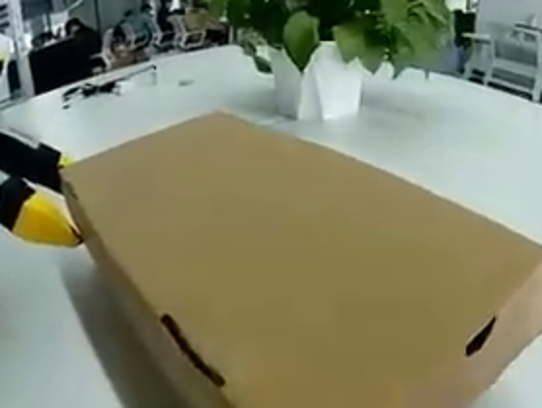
I need to know which is nearer the camera, the surface at x=147, y=219 or the surface at x=279, y=297.
Options: the surface at x=279, y=297 | the surface at x=147, y=219
=> the surface at x=279, y=297
What's the front-to-back distance from the surface at x=24, y=379 to the surface at x=41, y=163, relative to the camera?
Options: 1.8 inches | 2.9 inches
=> 2.9 inches
What distance is the surface at x=531, y=364 from the camera at?
Options: 8.0 inches | 15.6 inches
=> 8.0 inches
What's nearer the camera in this picture, the surface at x=141, y=346 or the surface at x=114, y=98?
Options: the surface at x=114, y=98 | the surface at x=141, y=346
=> the surface at x=141, y=346
I need the actual distance from the surface at x=24, y=379 to the surface at x=41, y=163, not the on-screen one.
Options: 3.0 inches | 6.6 inches
=> 6.6 inches
I'm wondering how far the surface at x=141, y=346 is from the surface at x=531, y=364.
Options: 30.5 inches | 17.4 inches | 9.9 inches
=> 9.9 inches
